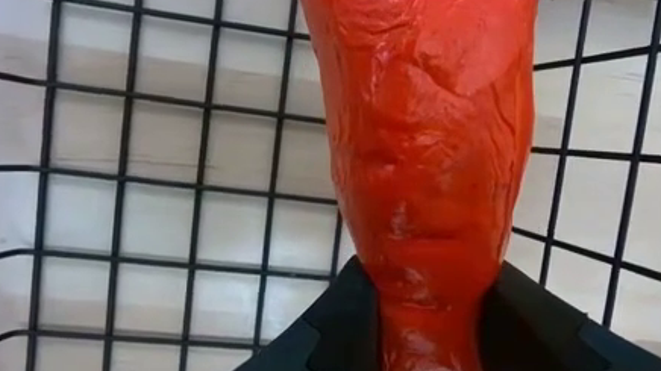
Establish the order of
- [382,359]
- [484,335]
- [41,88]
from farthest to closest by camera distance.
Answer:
[41,88] > [484,335] > [382,359]

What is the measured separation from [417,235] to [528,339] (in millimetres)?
25

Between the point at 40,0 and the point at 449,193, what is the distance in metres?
0.168

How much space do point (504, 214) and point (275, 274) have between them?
0.121 metres

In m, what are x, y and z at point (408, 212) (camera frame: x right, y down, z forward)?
(0.014, 0.005, 0.084)

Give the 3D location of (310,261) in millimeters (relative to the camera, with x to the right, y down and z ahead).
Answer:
(-7, 29, 191)

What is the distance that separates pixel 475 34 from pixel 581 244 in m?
0.152

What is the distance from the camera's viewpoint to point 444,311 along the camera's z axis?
89 millimetres

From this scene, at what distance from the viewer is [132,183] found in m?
0.187

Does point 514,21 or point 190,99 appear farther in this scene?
point 190,99

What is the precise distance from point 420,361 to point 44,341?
0.515ft

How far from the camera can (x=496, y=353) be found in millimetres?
86

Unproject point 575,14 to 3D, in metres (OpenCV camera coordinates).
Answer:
(0.098, -0.069, 0.187)

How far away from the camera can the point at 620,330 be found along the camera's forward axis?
0.650 ft

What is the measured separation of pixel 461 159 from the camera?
81 mm

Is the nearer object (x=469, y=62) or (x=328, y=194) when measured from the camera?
(x=469, y=62)

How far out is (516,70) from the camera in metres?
0.079

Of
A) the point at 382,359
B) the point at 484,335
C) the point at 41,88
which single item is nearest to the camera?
the point at 382,359

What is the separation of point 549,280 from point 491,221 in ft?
0.436

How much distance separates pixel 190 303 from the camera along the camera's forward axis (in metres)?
0.191

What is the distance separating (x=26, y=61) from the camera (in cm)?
18.3

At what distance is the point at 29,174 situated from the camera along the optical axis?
186mm

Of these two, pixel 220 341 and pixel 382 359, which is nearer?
pixel 382 359
